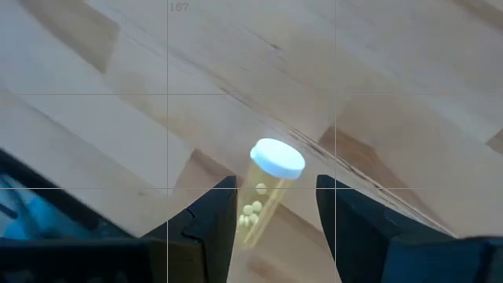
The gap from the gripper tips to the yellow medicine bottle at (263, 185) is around 44 mm.
